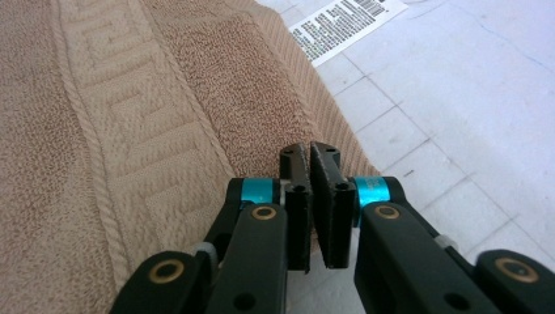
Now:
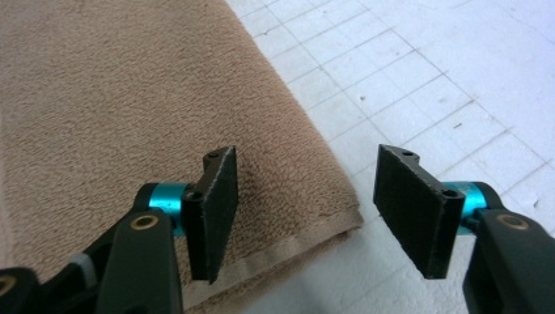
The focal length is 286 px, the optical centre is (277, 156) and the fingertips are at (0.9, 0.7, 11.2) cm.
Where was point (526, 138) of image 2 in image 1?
[490, 186]
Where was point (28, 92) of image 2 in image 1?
out of view
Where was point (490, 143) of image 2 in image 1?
[445, 194]
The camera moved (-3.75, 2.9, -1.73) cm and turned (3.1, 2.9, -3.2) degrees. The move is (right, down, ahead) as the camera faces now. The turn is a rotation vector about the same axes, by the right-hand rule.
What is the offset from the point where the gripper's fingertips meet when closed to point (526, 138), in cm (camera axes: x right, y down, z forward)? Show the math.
In image 1: (490, 186)
Lens distortion: small
Without the rotation = (490, 186) rotated by (-3.1, -2.9, 3.2) degrees = (468, 212)
Parallax in y = 212 - 138 = 74 px
Pixels from centre = 212 - 156 = 56 px
Depth = (focal length · move down - pixels from centre · move ahead) / parallax = (286 · 2.9 - 56 · (-1.73)) / 74 = (829.4 - (-96.88)) / 74 = 926.28 / 74 = 12.5 cm
Right of the camera ≈ 11.1 cm
Down from the camera ≈ -0.8 cm
Offset = (right, down, depth) - fingertips = (11.1, -0.8, 12.5) - (0.9, 0.7, 11.2) = (10.2, -1.5, 1.3) cm
Would closing now pinch that exact spot? no
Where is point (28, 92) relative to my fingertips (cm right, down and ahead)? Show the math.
In image 1: out of view, so can't triangulate
Depth by eye ≈ 16.4 cm
Right of the camera ≈ -14.5 cm
Down from the camera ≈ -3.7 cm
Offset = (right, down, depth) - fingertips = (-14.5, -3.7, 16.4) - (0.9, 0.7, 11.2) = (-15.4, -4.4, 5.2) cm
Would closing now pinch that exact spot? no
